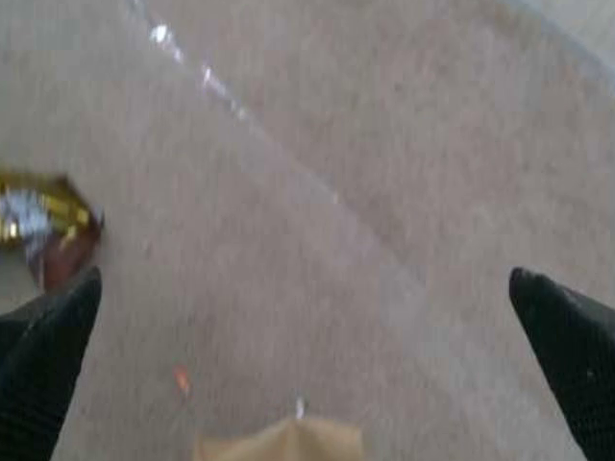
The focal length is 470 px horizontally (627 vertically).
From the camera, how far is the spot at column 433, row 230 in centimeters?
33.9 centimetres.
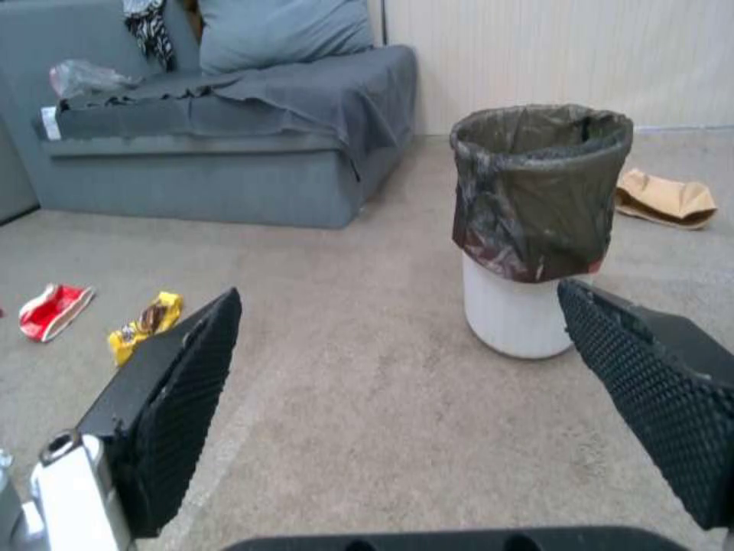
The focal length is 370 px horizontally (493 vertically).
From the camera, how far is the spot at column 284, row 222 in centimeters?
109.0 centimetres.
